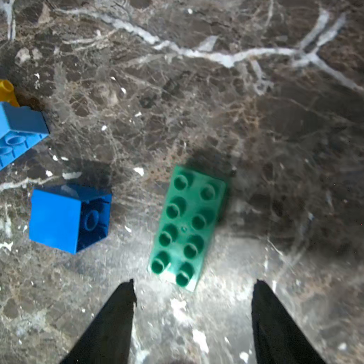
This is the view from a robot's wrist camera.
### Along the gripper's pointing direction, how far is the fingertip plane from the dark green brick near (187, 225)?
Around 44 mm.

